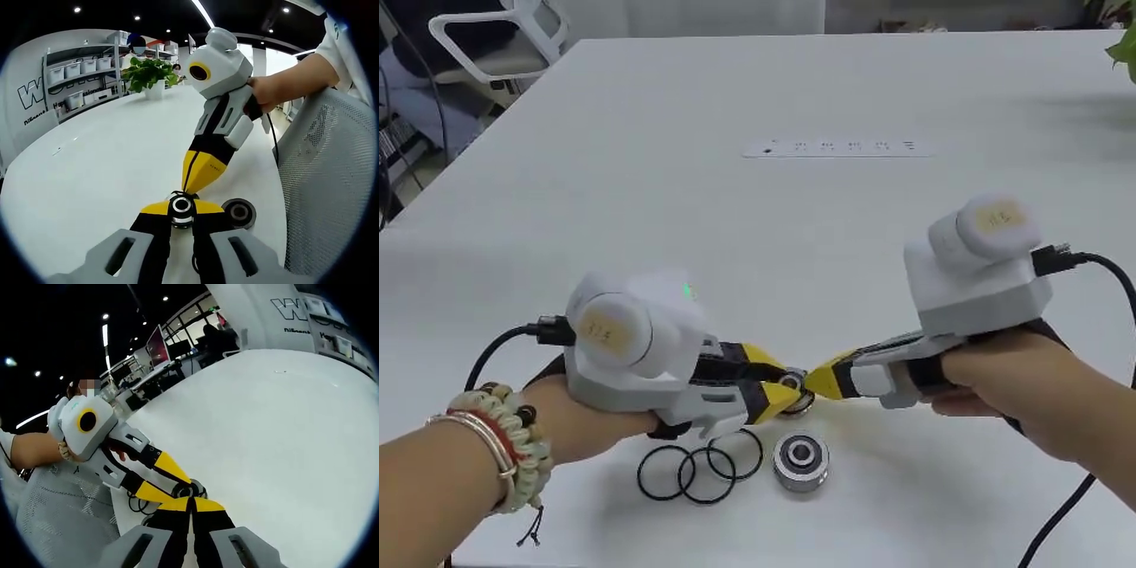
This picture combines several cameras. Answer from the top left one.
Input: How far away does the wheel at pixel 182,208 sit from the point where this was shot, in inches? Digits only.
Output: 4.8
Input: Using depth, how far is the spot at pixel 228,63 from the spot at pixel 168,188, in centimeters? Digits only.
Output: 16.9
